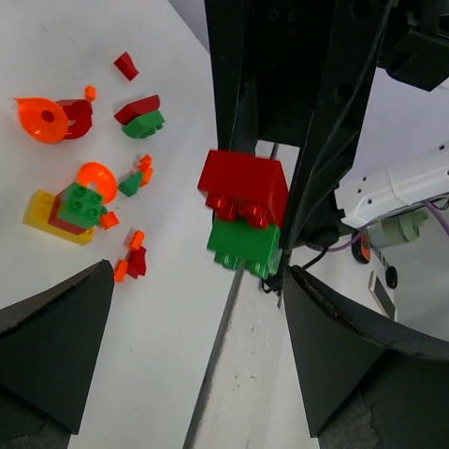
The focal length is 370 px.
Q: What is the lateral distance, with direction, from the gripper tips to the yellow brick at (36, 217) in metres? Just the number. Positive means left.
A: 0.158
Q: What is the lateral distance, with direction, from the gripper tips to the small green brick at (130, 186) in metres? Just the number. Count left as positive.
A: 0.093
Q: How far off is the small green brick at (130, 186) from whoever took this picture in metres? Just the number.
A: 0.436
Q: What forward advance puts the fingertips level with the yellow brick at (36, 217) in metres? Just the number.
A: 0.139
